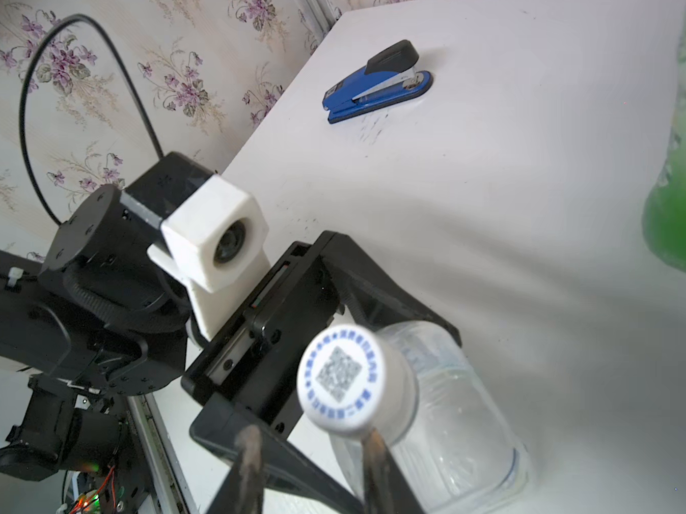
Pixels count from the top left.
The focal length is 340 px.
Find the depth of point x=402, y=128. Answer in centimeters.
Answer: Its depth is about 45.2 centimetres.
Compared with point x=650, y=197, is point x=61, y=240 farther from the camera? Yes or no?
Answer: No.
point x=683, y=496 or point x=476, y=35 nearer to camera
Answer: It's point x=683, y=496.
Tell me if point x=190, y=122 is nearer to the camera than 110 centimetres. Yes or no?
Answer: Yes.
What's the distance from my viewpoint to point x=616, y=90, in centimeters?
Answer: Around 33.7 centimetres.
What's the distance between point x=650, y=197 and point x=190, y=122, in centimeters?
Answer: roughly 67.9 centimetres
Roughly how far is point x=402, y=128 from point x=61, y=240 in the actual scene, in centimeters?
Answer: ~38.6 centimetres
